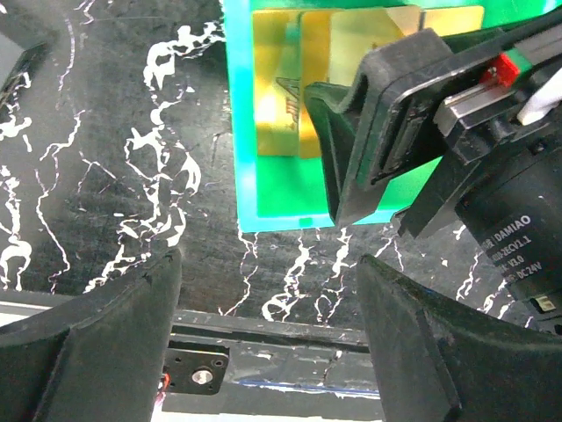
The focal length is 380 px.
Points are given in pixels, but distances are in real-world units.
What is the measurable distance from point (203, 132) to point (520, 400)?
22.8 cm

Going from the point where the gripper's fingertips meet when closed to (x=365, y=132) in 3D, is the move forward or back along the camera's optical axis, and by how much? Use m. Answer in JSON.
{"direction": "back", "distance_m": 0.039}

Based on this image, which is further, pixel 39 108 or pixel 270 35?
pixel 39 108

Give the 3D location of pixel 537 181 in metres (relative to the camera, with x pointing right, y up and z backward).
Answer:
(0.075, 0.009, -0.111)

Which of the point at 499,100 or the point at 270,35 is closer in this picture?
the point at 499,100

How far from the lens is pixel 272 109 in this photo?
0.231m

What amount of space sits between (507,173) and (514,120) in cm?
2.2

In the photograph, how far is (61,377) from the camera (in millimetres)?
67

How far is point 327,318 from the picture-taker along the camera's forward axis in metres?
0.364

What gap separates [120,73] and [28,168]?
0.312 feet

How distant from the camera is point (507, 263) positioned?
0.125 metres

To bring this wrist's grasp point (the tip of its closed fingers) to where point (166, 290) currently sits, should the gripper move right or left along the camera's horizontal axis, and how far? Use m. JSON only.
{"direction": "left", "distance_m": 0.035}

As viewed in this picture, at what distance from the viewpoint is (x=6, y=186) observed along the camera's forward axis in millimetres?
256

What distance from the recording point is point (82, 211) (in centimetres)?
27.3

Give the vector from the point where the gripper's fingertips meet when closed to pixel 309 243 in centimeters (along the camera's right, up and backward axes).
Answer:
(2.9, -0.7, -16.3)

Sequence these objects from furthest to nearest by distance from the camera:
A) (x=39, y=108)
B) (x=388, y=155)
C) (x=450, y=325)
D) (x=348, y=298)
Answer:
(x=348, y=298) → (x=39, y=108) → (x=388, y=155) → (x=450, y=325)

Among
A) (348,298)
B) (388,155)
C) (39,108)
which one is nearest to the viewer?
(388,155)

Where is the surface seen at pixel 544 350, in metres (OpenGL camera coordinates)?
(0.034, -0.018, -0.049)

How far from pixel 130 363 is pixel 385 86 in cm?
9.7

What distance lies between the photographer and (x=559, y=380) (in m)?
0.050

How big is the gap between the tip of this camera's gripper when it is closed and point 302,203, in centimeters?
6.3

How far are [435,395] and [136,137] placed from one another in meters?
0.229

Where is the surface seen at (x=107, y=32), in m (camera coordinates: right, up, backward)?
(-0.099, 0.102, -0.213)

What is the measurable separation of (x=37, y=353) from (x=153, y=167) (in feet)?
0.702

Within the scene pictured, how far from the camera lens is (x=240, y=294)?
1.097 feet

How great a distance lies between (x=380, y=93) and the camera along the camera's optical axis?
95 millimetres
